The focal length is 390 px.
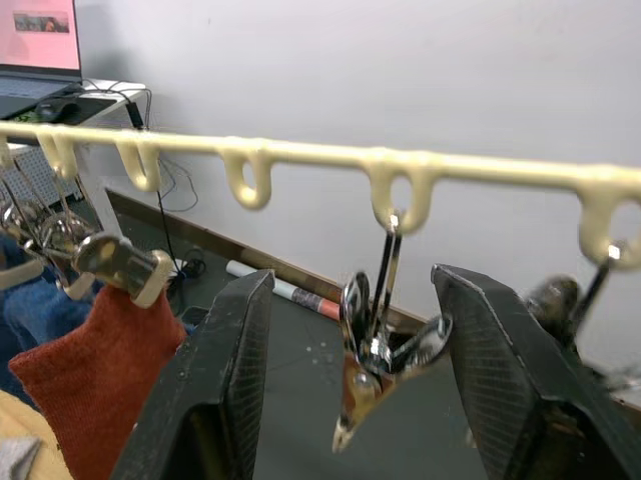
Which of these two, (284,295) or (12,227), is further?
(284,295)

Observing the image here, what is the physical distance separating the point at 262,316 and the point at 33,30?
134.1cm

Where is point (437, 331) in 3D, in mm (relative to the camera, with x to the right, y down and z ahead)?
(30, 25, 101)

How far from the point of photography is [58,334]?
16.5 centimetres

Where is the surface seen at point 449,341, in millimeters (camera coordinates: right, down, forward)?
(31, 26, 95)

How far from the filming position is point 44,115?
2.779 feet

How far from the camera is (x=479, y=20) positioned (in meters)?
0.656

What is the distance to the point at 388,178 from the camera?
88 mm

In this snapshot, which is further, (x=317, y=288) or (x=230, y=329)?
(x=317, y=288)

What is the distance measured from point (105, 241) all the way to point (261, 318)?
0.087m

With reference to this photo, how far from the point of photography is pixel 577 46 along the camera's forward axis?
614 mm

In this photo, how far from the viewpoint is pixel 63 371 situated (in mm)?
155

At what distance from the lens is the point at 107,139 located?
11.3cm

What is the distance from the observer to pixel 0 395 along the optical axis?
320 millimetres

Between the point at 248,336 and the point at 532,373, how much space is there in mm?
48

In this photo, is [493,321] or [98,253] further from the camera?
[98,253]

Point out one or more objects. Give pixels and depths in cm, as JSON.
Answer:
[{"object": "bare clip", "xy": [373, 351], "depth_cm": 10.0}]

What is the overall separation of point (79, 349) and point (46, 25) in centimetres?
123.0
